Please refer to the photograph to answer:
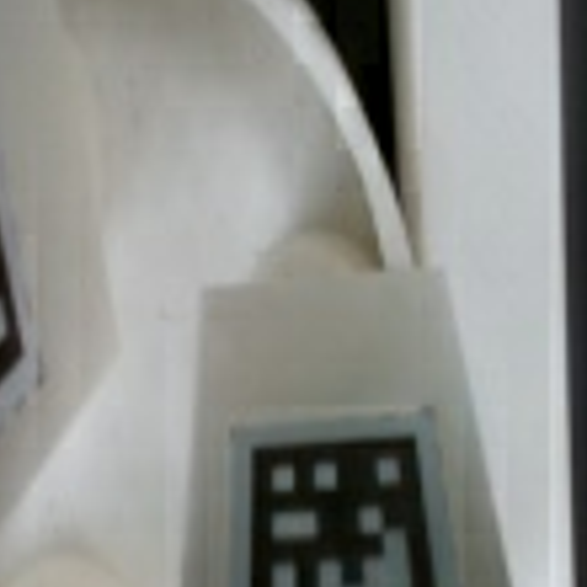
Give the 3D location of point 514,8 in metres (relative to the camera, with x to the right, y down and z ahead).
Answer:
(0.030, -0.022, 0.117)

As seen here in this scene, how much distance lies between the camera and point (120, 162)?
0.463 ft

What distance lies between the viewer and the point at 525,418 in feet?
0.416

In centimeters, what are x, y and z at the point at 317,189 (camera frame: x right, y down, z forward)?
(0.4, -1.0, 14.0)

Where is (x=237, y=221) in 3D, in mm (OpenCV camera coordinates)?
(-10, -7, 144)

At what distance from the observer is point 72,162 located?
0.387 ft

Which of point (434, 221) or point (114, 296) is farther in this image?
point (114, 296)

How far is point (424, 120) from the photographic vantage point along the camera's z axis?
0.119 metres

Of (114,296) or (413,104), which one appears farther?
(114,296)

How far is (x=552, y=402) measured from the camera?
12.6cm

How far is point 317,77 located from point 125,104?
3.5 cm

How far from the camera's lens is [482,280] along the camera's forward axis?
0.123 metres

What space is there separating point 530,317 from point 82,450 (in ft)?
0.261

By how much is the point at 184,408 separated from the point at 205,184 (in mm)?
23

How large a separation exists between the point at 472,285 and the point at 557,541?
1.10 inches

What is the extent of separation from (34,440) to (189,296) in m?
0.044

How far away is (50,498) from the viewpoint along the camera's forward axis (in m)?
0.153

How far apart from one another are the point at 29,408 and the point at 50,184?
0.018 meters

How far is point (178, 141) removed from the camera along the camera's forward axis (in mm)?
142

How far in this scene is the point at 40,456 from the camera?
0.107 m
